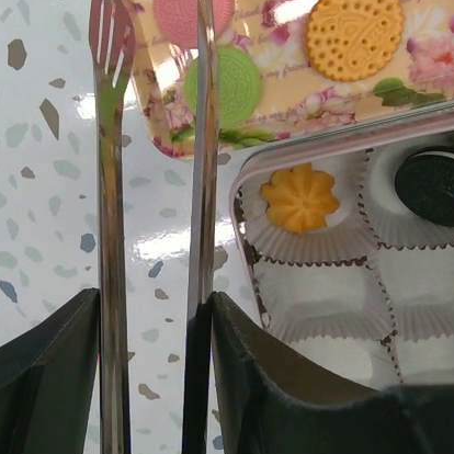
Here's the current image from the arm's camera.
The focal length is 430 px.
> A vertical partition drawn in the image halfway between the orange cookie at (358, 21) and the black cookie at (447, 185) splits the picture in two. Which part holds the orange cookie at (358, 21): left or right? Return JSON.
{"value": "left"}
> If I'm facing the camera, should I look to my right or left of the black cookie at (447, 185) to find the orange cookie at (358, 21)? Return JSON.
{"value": "right"}
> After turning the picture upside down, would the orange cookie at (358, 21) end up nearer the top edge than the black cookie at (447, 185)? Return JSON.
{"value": "no"}
